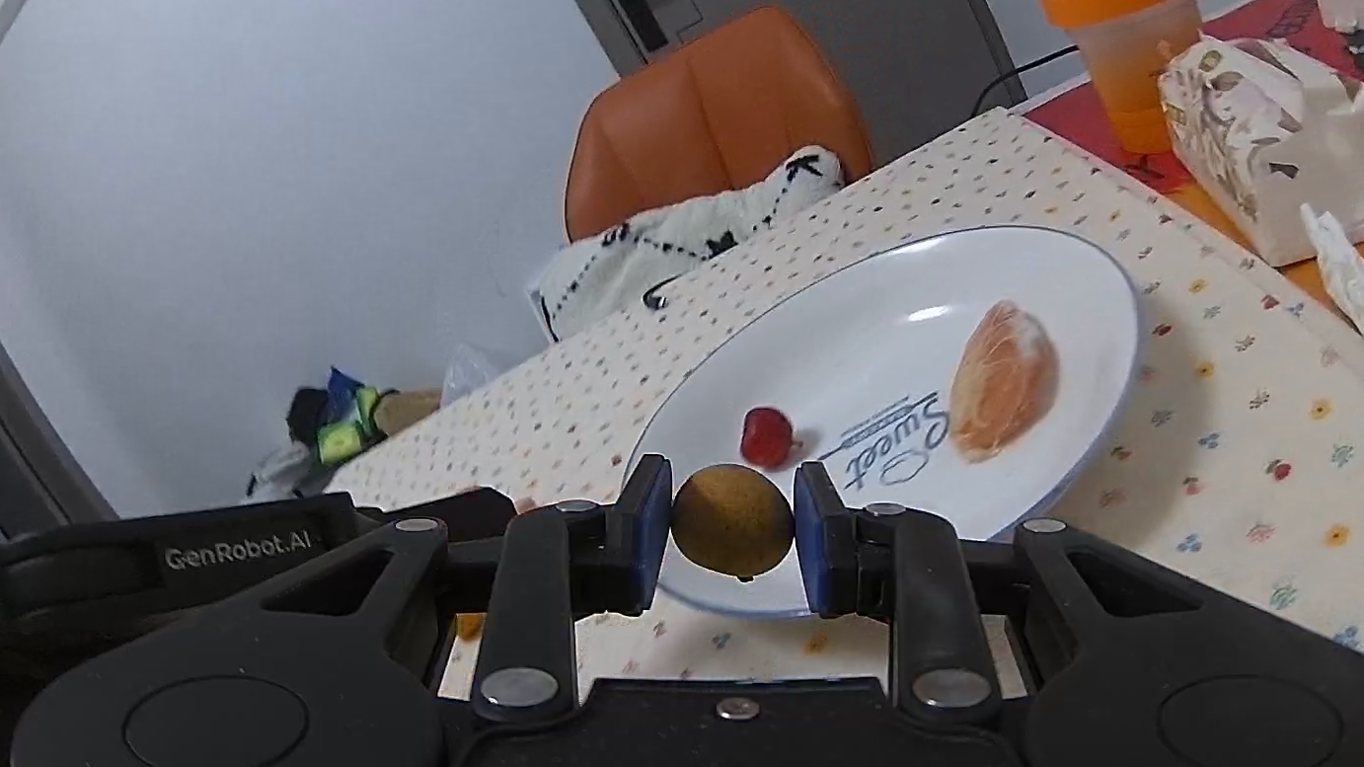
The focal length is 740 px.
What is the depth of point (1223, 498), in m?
0.174
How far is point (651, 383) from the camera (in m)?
0.454
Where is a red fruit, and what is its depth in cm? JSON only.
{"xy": [768, 432], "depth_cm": 29.4}
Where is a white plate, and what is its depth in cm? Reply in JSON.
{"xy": [856, 356], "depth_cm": 33.3}
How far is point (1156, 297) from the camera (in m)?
0.262
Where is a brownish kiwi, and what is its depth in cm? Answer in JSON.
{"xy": [729, 512], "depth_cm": 12.2}
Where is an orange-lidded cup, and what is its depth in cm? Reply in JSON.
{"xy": [1130, 5], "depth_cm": 32.4}
